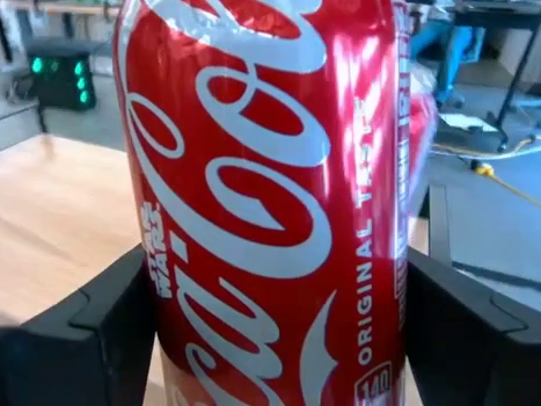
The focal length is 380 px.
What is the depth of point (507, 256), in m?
1.742
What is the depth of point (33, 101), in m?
3.285
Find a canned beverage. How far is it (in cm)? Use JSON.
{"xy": [263, 70], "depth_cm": 6.1}
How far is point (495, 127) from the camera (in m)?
2.744
